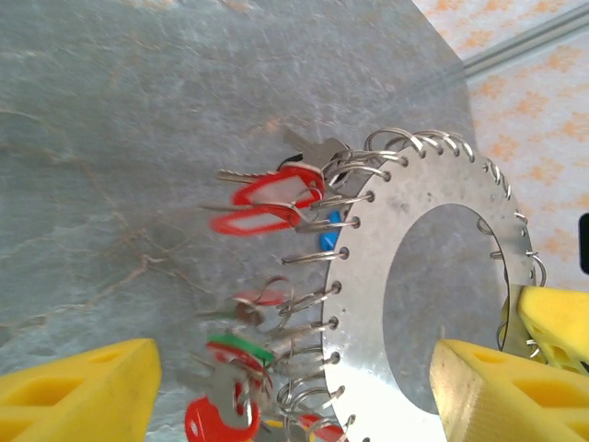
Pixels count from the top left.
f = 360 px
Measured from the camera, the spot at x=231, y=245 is 24.5 centimeters away.
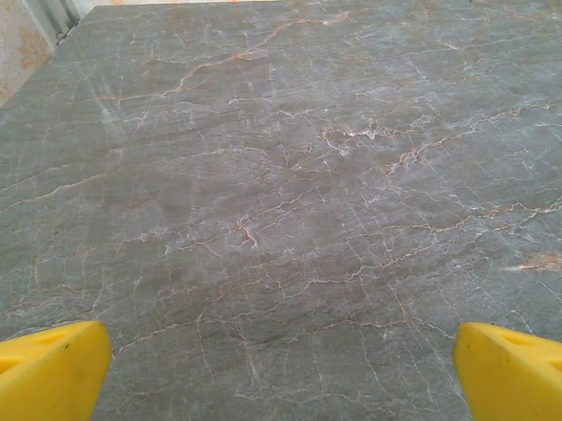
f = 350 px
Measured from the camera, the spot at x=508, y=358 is 7.3 centimeters away.
